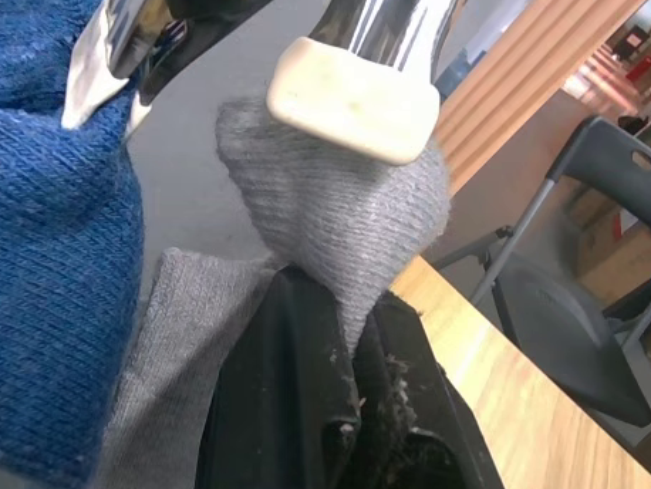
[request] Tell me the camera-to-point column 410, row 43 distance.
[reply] 0.068 m
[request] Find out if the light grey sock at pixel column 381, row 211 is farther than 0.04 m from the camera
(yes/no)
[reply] Yes
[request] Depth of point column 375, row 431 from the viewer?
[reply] 0.065 m
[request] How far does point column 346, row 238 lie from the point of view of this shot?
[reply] 0.075 m
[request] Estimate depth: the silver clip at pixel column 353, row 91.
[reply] 0.065 m
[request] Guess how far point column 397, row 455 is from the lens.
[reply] 0.062 m
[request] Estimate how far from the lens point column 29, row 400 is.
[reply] 0.081 m
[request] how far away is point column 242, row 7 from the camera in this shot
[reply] 0.071 m
